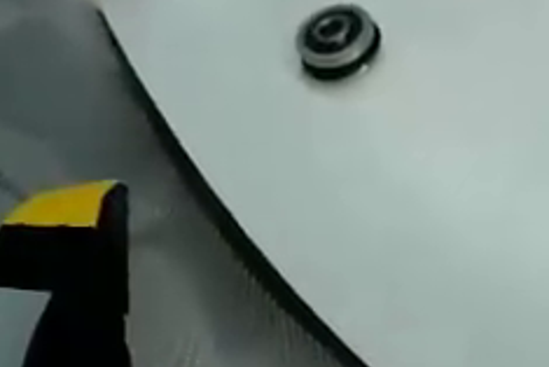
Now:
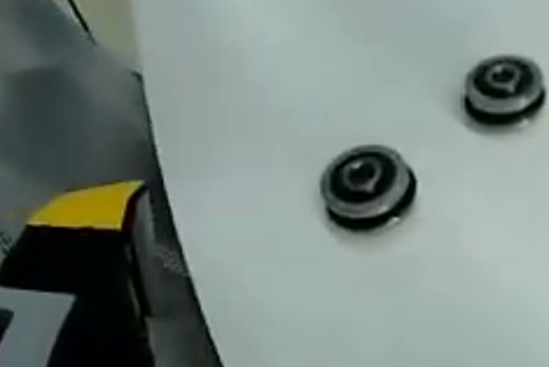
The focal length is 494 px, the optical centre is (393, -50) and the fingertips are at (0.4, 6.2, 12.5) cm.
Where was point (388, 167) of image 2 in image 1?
[356, 21]
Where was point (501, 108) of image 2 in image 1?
out of view
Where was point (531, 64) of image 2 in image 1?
out of view
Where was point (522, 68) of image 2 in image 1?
out of view
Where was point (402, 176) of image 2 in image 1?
[368, 28]
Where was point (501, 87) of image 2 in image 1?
out of view
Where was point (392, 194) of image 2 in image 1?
[360, 43]
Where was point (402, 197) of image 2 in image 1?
[370, 46]
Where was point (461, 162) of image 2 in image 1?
[411, 10]
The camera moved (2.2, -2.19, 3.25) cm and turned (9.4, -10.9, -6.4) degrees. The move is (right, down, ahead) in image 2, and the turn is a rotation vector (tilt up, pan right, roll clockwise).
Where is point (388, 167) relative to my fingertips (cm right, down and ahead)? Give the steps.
Match in image 1: (356, 21)
Lens distortion: too large to triangulate
Estimated depth ≈ 21.0 cm
Right of the camera ≈ -0.2 cm
Down from the camera ≈ 9.9 cm
Offset = (right, down, depth) - fingertips = (-0.2, 9.9, 21.0) - (0.4, 6.2, 12.5) = (-0.6, 3.7, 8.5) cm
Between the fingers? no
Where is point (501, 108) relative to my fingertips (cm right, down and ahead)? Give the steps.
Match in image 1: out of view, so can't triangulate
Estimated depth ≈ 23.3 cm
Right of the camera ≈ 5.3 cm
Down from the camera ≈ 7.9 cm
Offset = (right, down, depth) - fingertips = (5.3, 7.9, 23.3) - (0.4, 6.2, 12.5) = (4.9, 1.7, 10.8) cm
Between the fingers? no
